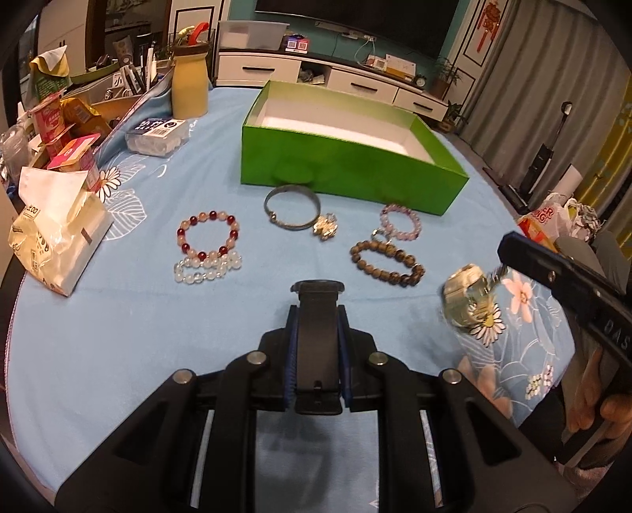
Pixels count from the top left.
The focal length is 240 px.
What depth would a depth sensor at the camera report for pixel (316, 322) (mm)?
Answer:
107 millimeters
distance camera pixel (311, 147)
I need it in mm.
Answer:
226 millimeters
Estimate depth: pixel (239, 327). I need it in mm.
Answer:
164 millimeters
